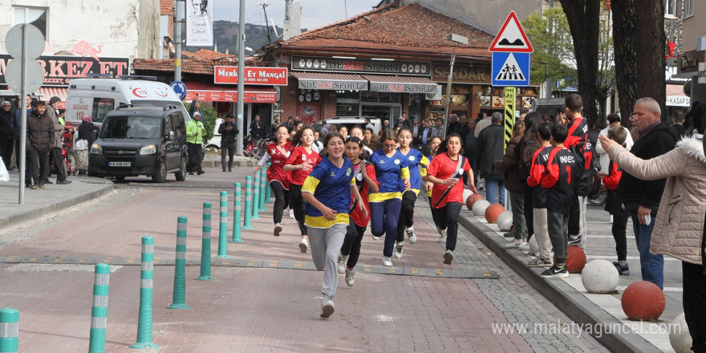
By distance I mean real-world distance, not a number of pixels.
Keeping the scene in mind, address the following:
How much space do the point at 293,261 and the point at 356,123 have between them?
20113 mm

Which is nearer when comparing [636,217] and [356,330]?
[356,330]

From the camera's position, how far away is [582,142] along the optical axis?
11.4 metres

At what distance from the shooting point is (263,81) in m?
43.6

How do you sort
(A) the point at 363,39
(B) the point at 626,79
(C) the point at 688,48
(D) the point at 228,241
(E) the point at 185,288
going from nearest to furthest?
(E) the point at 185,288
(D) the point at 228,241
(B) the point at 626,79
(C) the point at 688,48
(A) the point at 363,39

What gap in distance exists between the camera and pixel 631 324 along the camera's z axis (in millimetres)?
7785

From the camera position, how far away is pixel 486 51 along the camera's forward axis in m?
48.7

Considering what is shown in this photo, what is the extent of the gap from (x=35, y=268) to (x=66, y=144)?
16641mm

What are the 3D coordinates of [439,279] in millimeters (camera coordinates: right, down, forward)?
(999, 1194, 11133)

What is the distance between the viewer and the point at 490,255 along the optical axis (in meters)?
13.5

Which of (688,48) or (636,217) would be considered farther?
(688,48)

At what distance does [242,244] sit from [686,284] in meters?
8.34

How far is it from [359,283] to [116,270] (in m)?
2.68

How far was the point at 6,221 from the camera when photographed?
14641 mm

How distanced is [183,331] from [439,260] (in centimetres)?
577

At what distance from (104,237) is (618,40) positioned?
9691 millimetres

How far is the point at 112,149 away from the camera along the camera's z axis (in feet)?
81.9

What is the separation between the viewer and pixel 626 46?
56.5ft

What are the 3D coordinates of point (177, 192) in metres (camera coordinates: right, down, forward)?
(-4.12, 0.39, 22.59)

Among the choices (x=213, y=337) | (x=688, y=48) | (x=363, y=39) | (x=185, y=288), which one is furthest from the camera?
(x=363, y=39)

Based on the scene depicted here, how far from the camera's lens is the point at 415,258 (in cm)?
1284

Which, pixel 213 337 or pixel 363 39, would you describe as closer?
pixel 213 337

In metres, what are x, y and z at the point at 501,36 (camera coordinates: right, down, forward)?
(2.40, -2.27, 15.62)
